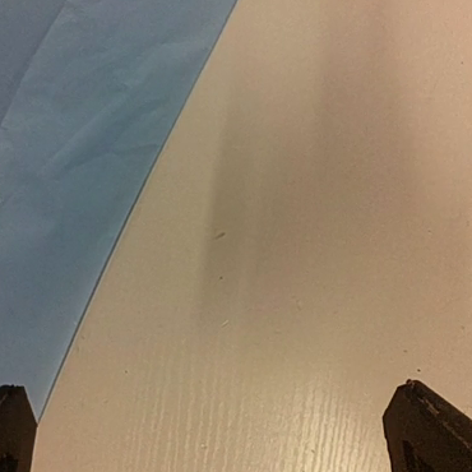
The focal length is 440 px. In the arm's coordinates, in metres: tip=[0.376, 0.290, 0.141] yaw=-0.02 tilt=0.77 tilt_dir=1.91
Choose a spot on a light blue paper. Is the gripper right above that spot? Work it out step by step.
Light blue paper: pixel (69, 83)
Where the gripper would land: (297, 348)
Offset right in the picture: about -0.155 m
Offset up in the picture: about 0.181 m
Picture right, in the arm's axes = (cos(yaw), sin(yaw)) = (cos(-0.02), sin(-0.02)) = (1.000, -0.020)
Picture up, in the arm's axes = (-sin(yaw), cos(yaw)) = (0.020, 1.000)
Move = offset right * picture right + offset up * picture up = -0.155 * (1.000, -0.020) + 0.181 * (0.020, 1.000) = (-0.151, 0.184) m
New position = tip + move = (0.376, 0.290) + (-0.151, 0.184) = (0.225, 0.474) m
Length of the move = sqrt((-0.151)^2 + 0.184^2) = 0.238 m
Lined up (within 0.02 m)? 0.238 >= 0.02, so no
